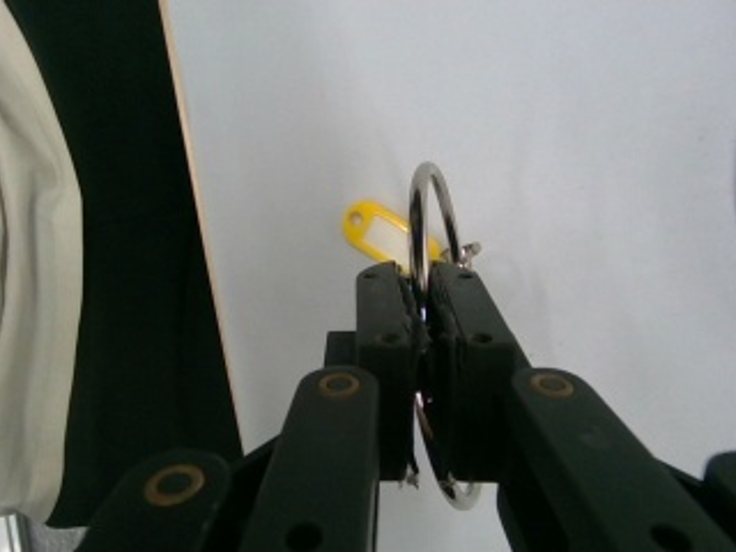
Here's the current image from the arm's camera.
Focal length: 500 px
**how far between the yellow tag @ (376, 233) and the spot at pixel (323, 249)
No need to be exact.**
27 mm

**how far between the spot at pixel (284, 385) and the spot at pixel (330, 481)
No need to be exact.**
191 mm

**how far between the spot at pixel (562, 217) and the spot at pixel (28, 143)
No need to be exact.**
338 mm

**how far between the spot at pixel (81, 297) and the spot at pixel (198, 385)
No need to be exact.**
104 mm

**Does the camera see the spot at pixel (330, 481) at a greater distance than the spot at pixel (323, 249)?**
No

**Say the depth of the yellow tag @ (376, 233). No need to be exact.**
226 mm

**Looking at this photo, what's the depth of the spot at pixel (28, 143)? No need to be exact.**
333 mm

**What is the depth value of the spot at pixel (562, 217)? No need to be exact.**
214 mm

